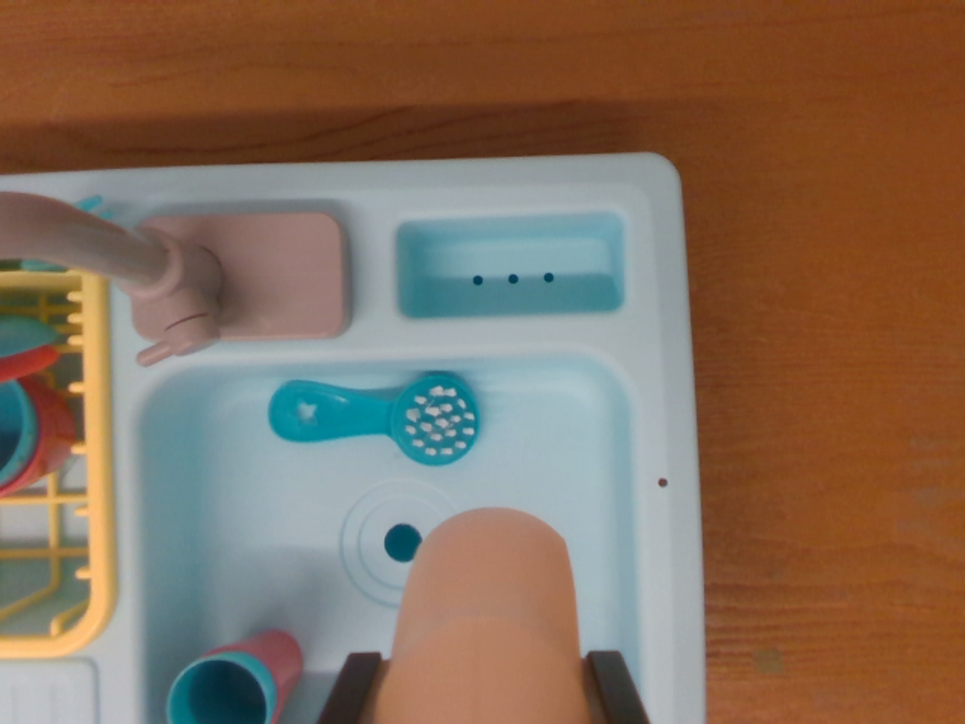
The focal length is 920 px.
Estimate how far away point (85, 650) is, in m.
0.372
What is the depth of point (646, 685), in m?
0.366
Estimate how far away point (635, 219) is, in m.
0.369
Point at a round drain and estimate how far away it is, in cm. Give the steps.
Position in the image: (397, 513)
Edge pixels: (357, 584), (420, 483)
Span in pixels = √((420 - 357)² + (584 - 483)²) = 119 px
Actual span ≈ 5.5 cm
Distance = focal length × actual span / span in pixels = 920 × 5.5 / 119 = 42.5 cm
